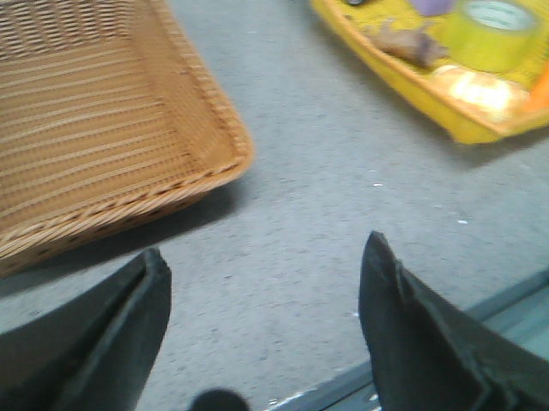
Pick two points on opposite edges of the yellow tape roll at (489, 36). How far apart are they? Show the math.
True size ≈ 10.1 cm
Opposite edges: (448, 20), (530, 47)
Size in pixels = √((530 - 448)² + (47 - 20)²) = 86 px
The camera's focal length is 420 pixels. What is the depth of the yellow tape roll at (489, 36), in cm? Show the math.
Depth = focal length · true size / size in pixels = 420 · 10.1 / 86 = 49.3 cm
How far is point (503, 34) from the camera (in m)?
0.49
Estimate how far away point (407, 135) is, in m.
0.45
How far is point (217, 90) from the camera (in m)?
0.37
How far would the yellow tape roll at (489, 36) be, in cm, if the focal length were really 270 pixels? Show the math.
Depth = focal length · true size / size in pixels = 270 · 10.1 / 86 = 31.7 cm
